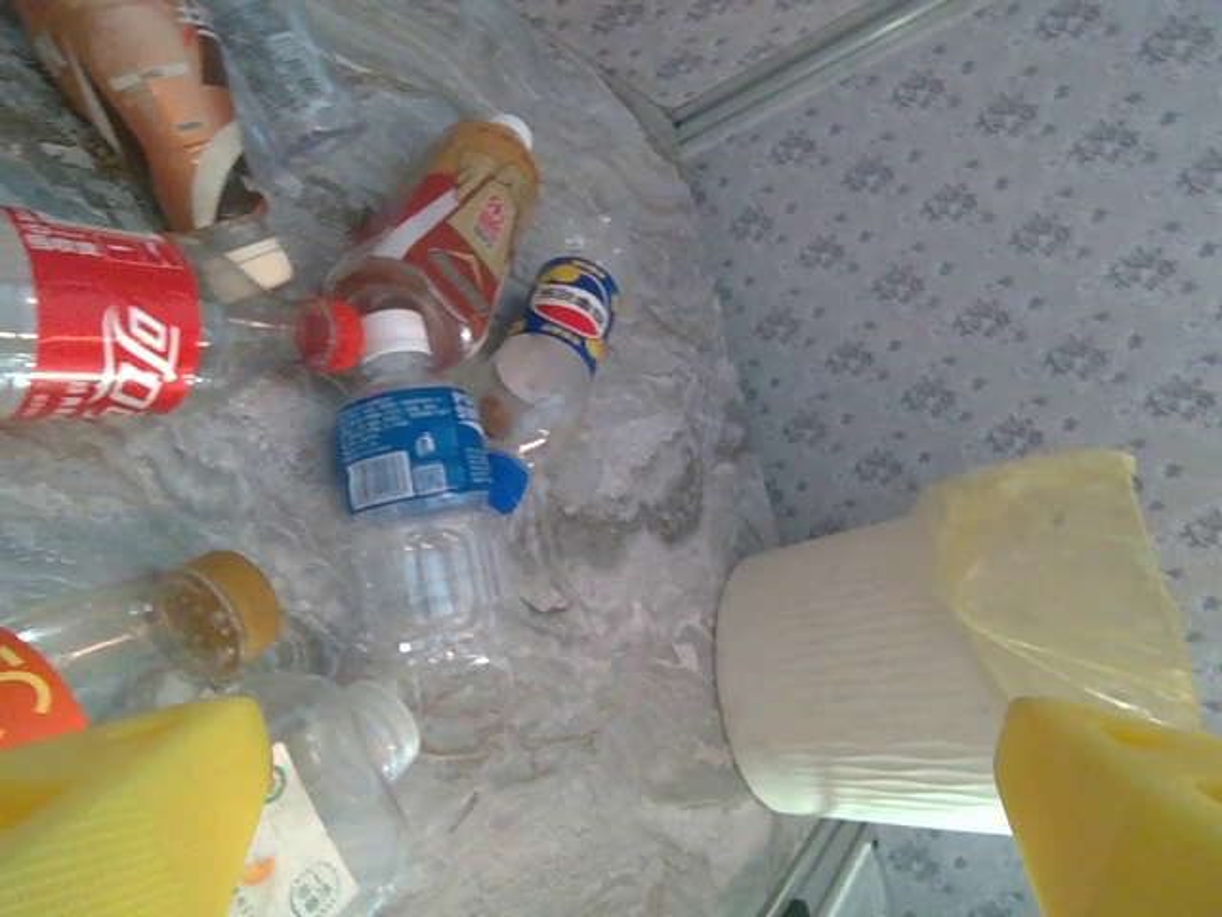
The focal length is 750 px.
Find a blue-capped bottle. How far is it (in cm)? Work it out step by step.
Position in the image: (537, 386)
Edges: (501, 346), (592, 377)
Apparent span = √((592 - 501)² + (377 - 346)²) = 96 px
True span ≈ 5.3 cm
Distance = focal length · true span / apparent span = 750 · 5.3 / 96 = 41.4 cm
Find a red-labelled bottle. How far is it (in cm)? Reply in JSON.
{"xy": [121, 323], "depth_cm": 21.9}
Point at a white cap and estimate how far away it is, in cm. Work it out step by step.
Position in the image: (392, 329)
Edges: (366, 337), (425, 330)
Apparent span = √((425 - 366)² + (337 - 330)²) = 59 px
True span ≈ 2.7 cm
Distance = focal length · true span / apparent span = 750 · 2.7 / 59 = 34.3 cm
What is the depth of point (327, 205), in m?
0.373
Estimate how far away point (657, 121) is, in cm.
75.3
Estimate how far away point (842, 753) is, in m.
0.520
